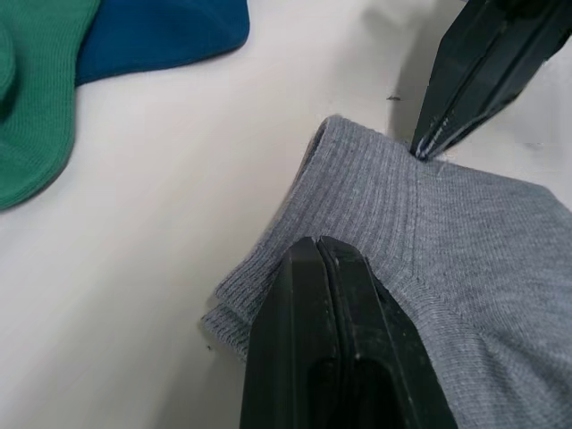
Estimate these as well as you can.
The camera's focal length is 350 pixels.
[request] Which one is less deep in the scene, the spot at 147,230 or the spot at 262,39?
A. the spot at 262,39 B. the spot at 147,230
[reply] B. the spot at 147,230
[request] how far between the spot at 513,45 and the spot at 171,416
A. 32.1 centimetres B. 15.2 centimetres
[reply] B. 15.2 centimetres
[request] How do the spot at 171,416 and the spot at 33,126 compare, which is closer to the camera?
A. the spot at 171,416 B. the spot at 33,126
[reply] A. the spot at 171,416
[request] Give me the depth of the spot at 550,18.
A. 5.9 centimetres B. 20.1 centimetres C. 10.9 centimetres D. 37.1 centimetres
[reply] C. 10.9 centimetres
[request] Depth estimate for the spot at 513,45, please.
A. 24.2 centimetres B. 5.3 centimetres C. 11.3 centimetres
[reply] C. 11.3 centimetres
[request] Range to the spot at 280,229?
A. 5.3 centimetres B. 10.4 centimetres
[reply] B. 10.4 centimetres
